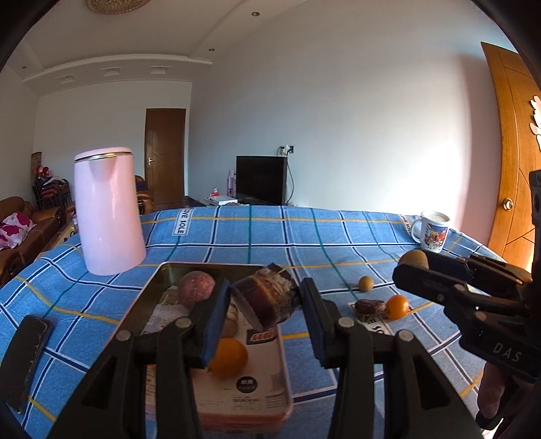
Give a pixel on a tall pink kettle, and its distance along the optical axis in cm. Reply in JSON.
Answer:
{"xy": [108, 209], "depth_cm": 26.8}

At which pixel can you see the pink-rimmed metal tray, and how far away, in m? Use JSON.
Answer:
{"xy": [156, 280], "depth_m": 0.234}

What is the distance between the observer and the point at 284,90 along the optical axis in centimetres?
167.0

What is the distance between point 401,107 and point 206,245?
54.50 inches

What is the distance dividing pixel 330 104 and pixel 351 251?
1428 millimetres

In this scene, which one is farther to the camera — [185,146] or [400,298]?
[185,146]

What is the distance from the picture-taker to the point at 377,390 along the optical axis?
5.06 inches

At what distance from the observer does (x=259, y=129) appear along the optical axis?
207.3 centimetres

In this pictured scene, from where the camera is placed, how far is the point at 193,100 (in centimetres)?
352.6

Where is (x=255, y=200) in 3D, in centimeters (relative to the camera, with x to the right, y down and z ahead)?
(-9.3, -30.4, 205.5)

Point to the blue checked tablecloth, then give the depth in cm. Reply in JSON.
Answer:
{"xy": [270, 232], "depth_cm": 45.6}

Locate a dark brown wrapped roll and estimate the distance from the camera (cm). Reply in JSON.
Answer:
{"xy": [270, 297], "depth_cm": 10.5}

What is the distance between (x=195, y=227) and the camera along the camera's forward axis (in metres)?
0.447

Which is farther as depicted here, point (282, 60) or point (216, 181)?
point (216, 181)

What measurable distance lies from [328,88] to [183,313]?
1.758 m

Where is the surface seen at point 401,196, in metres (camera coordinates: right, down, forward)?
(0.871, -0.224, 1.099)

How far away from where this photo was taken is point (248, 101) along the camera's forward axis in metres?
2.139

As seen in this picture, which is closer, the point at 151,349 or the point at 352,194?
the point at 151,349

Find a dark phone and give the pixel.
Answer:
[24, 358]

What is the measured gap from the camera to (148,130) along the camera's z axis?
3357 millimetres

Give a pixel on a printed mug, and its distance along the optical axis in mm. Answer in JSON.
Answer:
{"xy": [434, 232], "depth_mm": 407}

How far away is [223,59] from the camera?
2402 mm

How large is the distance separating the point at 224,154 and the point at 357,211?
259.5 centimetres
